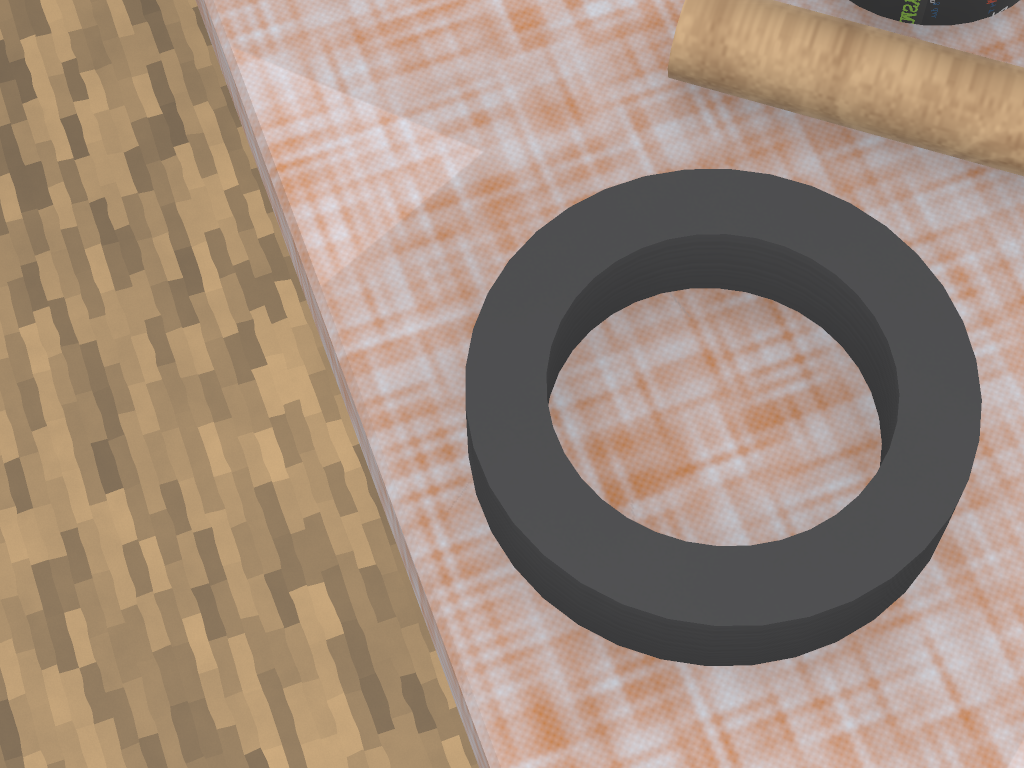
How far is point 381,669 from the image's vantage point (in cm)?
115.0

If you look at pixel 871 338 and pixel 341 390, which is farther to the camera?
pixel 341 390

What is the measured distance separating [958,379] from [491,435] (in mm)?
102

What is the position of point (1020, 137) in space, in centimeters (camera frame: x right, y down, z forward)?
(11.8, -5.7, 46.5)

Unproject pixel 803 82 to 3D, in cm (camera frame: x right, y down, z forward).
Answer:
(6.9, -7.1, 47.3)

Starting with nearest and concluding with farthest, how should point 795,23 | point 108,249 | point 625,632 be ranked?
point 625,632 → point 795,23 → point 108,249

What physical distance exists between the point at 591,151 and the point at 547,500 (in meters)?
0.11

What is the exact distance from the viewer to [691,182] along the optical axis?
1.492 ft

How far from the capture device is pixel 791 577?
0.41 m

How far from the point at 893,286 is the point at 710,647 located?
0.09m

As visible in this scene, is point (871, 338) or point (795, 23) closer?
point (871, 338)

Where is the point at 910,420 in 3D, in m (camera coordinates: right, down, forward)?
(0.085, 0.008, 0.426)

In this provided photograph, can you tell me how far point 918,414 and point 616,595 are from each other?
77 mm

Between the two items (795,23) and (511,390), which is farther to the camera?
(795,23)

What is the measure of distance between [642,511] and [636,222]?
0.07 metres

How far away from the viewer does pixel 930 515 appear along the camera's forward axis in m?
0.42

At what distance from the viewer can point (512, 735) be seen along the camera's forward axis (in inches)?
16.52

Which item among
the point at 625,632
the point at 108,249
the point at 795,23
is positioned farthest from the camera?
the point at 108,249

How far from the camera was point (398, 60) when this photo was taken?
1.643 ft

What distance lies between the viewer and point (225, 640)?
115.9cm

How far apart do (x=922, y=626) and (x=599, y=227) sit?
0.370ft

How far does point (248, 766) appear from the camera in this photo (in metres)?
1.12

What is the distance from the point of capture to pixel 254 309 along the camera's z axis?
1.26 m
